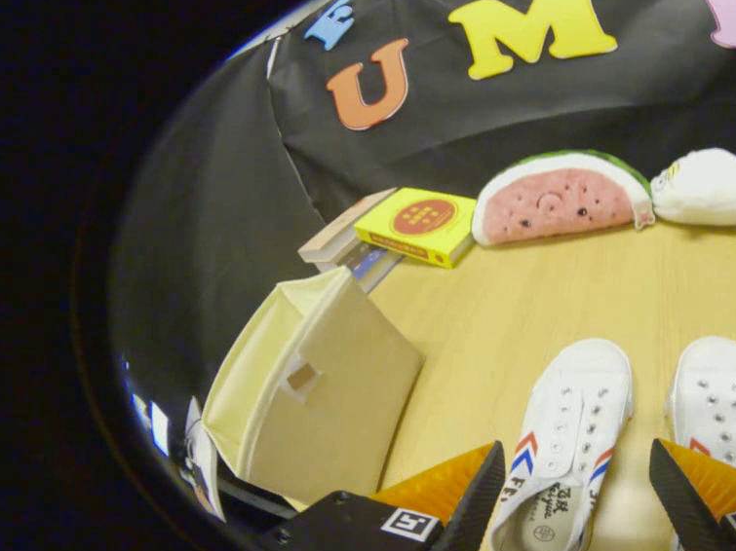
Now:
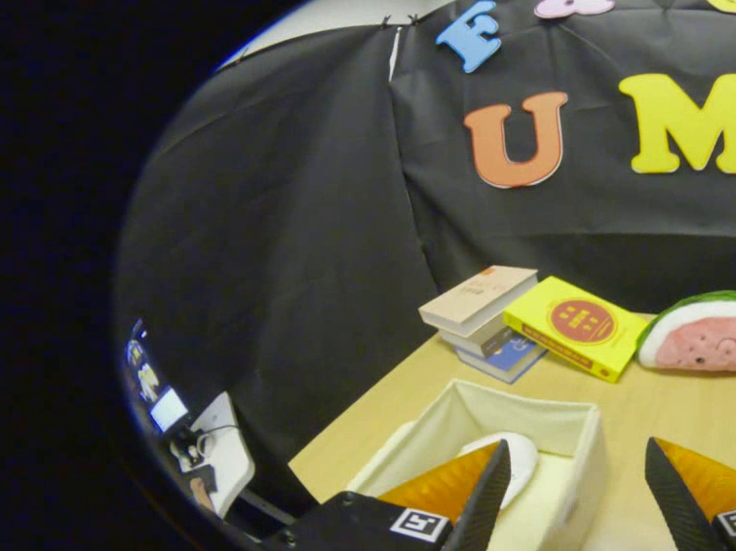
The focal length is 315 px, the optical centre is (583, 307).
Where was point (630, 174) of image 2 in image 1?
[470, 83]
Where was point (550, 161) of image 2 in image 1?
[399, 93]
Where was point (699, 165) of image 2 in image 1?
[532, 57]
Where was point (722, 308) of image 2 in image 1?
[540, 164]
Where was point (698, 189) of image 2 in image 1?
[538, 78]
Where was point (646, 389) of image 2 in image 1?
[480, 268]
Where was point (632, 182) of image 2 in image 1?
[473, 89]
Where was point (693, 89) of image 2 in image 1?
[518, 1]
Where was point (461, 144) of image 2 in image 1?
[326, 106]
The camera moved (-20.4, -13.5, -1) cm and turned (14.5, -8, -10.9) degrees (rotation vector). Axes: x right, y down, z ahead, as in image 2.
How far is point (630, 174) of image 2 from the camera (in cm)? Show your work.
Same point in image 1: (470, 83)
Lens distortion: too large to triangulate
Depth ≈ 70.4 cm
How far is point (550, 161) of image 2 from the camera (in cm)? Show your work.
Same point in image 1: (399, 93)
Lens distortion: too large to triangulate
Depth ≈ 75.2 cm
